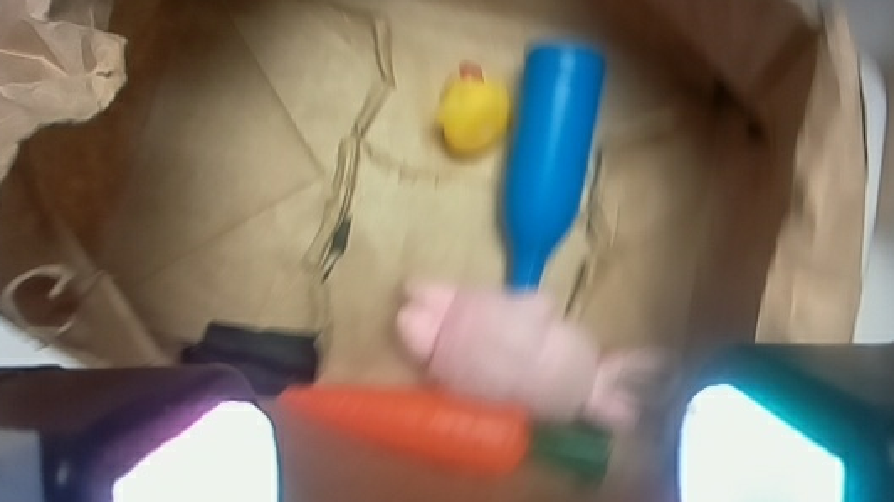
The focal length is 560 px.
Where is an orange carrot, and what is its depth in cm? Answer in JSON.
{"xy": [427, 430], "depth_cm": 19.7}
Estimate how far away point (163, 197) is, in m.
0.217
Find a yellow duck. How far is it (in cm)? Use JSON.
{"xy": [471, 113], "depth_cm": 21.9}
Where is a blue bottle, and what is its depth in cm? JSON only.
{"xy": [546, 156], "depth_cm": 21.2}
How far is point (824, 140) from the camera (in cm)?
13.9
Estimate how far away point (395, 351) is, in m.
0.220
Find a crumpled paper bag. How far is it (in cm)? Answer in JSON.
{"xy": [47, 61], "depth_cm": 12.7}
